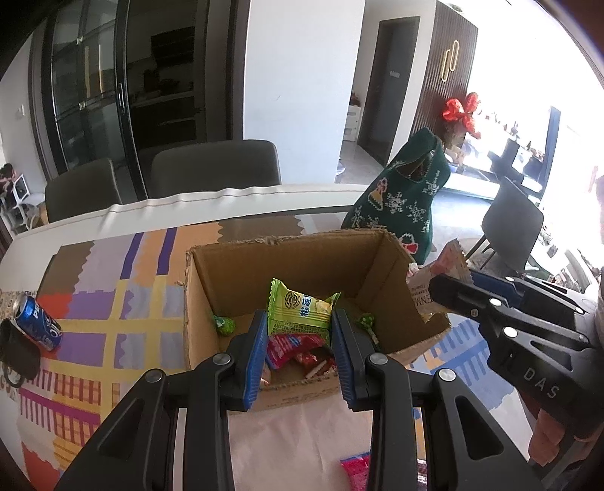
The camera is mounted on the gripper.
| camera-to-pale packet at 441,268 distance | 126 mm |
| camera-to-green snack packet at 300,314 distance | 116 mm |
| camera-to-spot at pixel 234,431 distance | 216 mm |
| camera-to-cardboard box at 287,261 distance | 260 mm |
